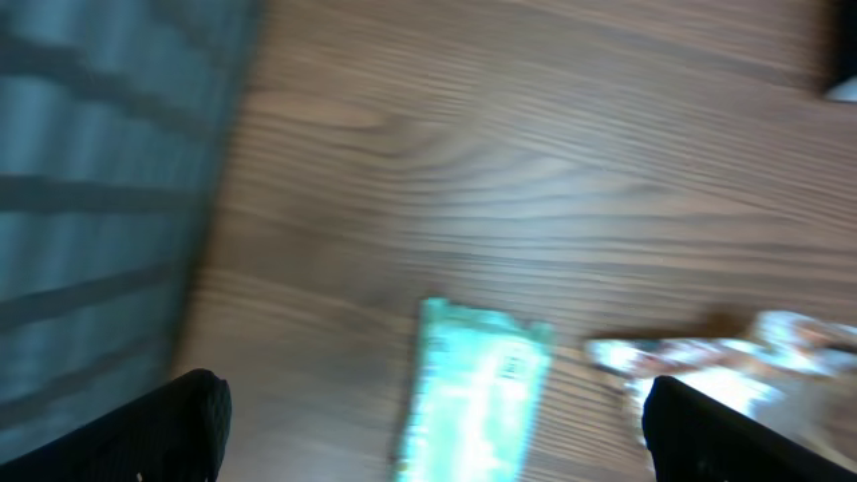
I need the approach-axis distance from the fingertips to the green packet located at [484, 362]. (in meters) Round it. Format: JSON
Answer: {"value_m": 0.13}
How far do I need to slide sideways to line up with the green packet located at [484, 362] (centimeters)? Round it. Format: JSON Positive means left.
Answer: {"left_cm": -3}
